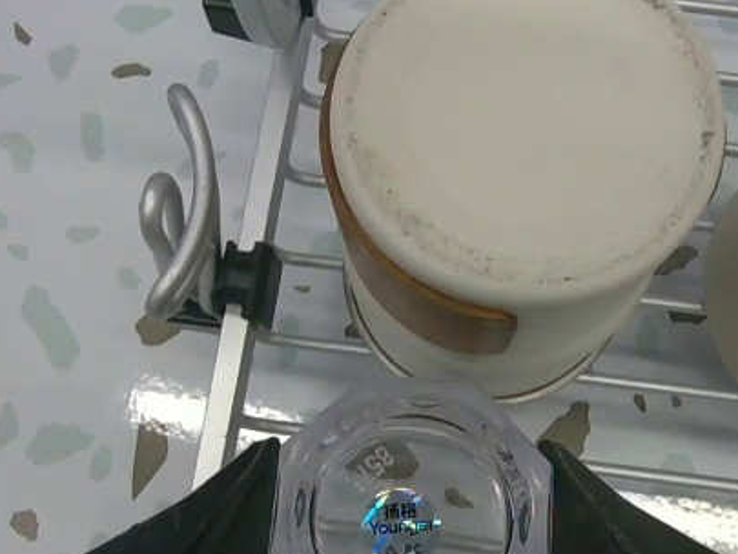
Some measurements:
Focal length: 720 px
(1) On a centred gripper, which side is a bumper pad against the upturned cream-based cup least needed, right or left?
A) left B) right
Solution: A) left
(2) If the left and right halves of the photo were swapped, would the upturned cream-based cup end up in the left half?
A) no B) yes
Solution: B) yes
